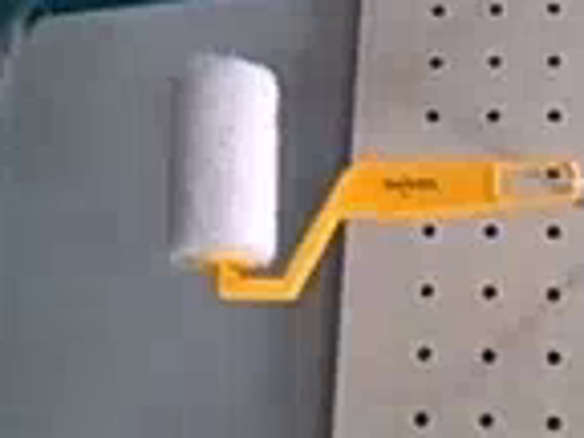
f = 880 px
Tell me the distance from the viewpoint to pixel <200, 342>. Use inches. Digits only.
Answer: 17.8
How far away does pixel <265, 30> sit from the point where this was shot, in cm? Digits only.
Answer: 49.5
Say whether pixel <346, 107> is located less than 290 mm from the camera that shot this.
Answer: No
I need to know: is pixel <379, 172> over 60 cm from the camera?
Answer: No
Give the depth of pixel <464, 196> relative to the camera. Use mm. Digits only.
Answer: 333
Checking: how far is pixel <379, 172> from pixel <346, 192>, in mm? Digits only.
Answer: 15
